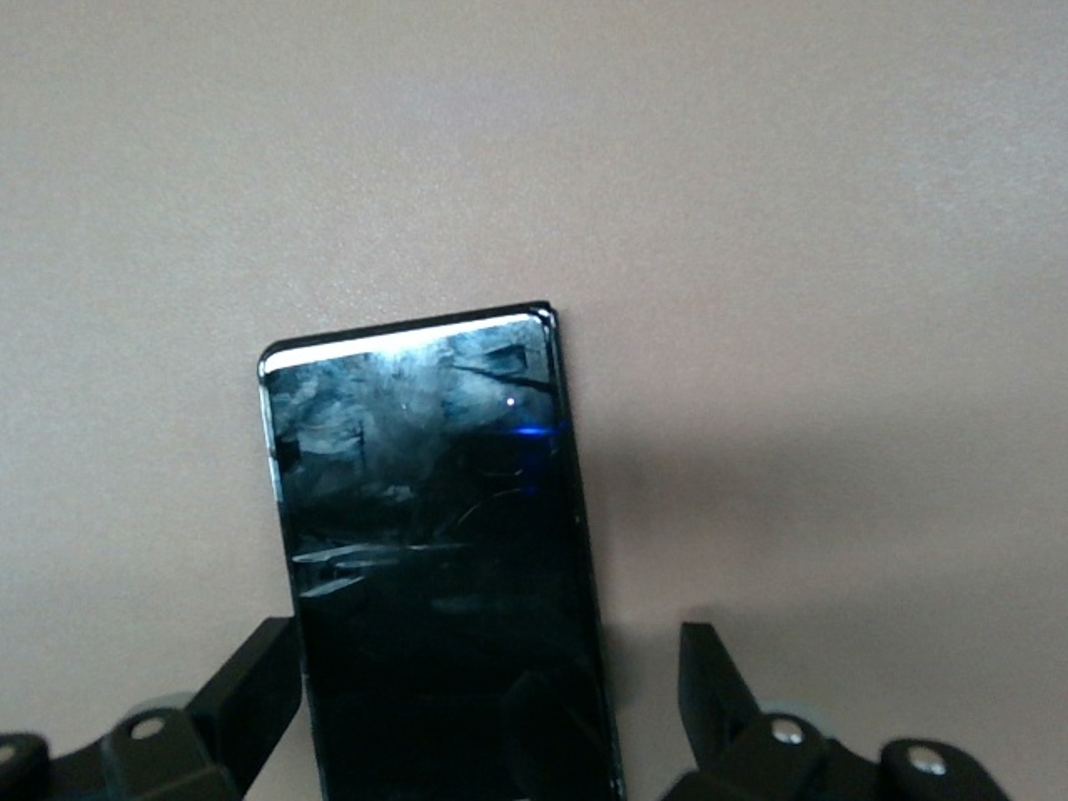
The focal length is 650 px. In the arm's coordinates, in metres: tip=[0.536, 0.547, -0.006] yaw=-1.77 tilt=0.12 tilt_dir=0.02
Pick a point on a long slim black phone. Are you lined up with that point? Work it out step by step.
Long slim black phone: at (438, 551)
Where the gripper would land: (495, 638)
Gap right in the image: about -0.012 m
Gap up in the image: about 0.025 m
Image right, in the arm's axes = (cos(yaw), sin(yaw)) = (cos(-1.77), sin(-1.77)) = (-0.198, -0.980)
Image up, in the arm's axes = (-sin(yaw), cos(yaw)) = (0.980, -0.198)
Move = gap right * image right + gap up * image up = -0.012 * (-0.198, -0.980) + 0.025 * (0.980, -0.198) = (0.027, 0.007) m
Target = tip + move = (0.536, 0.547) + (0.027, 0.007) = (0.563, 0.554) m
Distance to move = sqrt(0.027^2 + 0.007^2) = 0.028 m
Lined up (within 0.02 m)? 0.028 >= 0.02, so no
